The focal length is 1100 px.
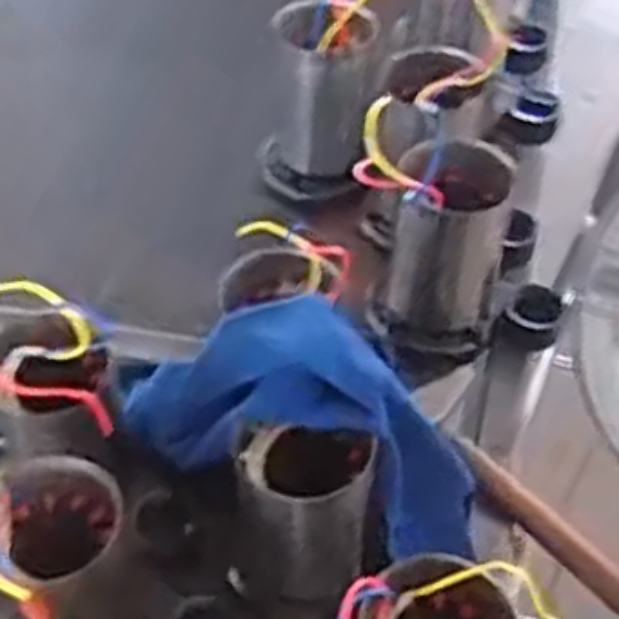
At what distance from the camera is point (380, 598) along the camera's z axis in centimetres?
63.0

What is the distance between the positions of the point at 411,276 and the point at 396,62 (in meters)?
0.184

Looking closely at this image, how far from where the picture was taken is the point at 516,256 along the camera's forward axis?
1035 mm

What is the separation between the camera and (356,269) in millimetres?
1065

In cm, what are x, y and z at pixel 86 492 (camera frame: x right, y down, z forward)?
(-14.3, 11.8, 69.6)

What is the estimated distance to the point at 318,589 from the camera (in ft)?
2.533

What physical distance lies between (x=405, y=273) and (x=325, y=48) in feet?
0.692

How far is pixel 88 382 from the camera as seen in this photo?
30.95 inches

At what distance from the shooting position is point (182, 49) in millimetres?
1478

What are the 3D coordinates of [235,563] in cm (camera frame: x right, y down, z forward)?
(-5.8, 19.7, 84.0)

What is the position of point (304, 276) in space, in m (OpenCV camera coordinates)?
(-0.004, -0.023, 0.828)

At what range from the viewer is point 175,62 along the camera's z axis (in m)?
1.475

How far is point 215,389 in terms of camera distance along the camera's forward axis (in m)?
0.780

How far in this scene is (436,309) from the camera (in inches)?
38.38

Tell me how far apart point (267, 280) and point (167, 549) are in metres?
0.220
